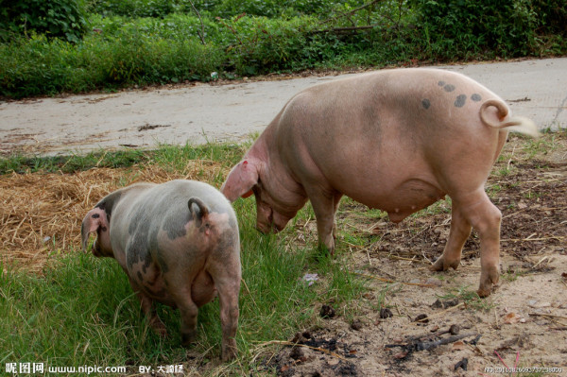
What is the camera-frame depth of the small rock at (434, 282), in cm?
374.5
